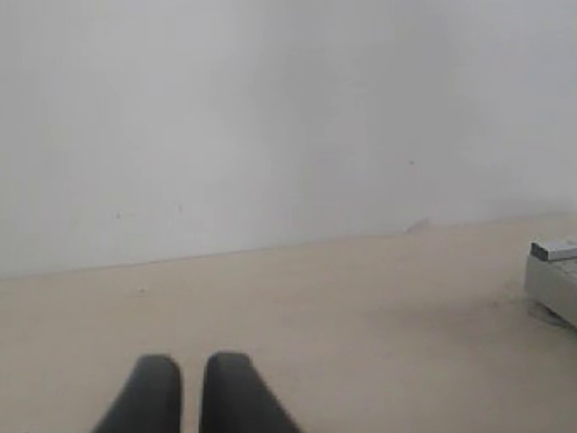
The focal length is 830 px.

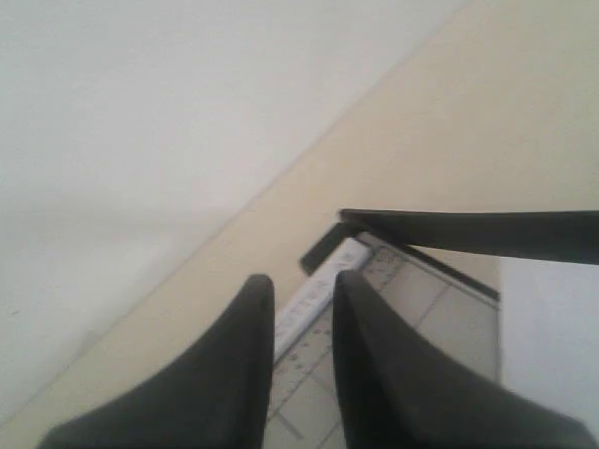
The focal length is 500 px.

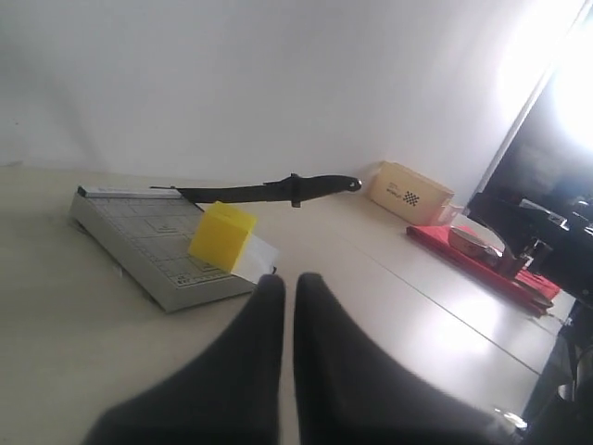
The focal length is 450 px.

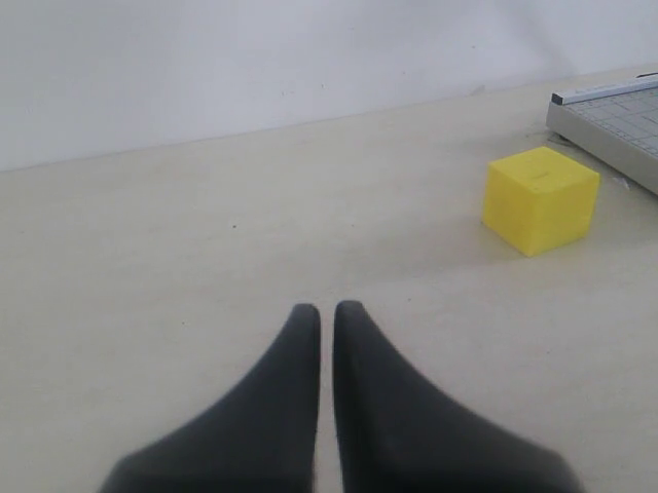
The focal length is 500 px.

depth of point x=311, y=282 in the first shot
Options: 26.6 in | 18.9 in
26.6 in
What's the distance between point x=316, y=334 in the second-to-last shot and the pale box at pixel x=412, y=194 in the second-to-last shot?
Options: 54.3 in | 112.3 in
54.3 in
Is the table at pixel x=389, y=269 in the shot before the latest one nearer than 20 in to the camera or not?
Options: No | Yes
No
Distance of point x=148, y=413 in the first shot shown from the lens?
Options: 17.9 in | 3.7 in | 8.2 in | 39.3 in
3.7 in
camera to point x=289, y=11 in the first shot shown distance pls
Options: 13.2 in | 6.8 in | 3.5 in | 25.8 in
25.8 in
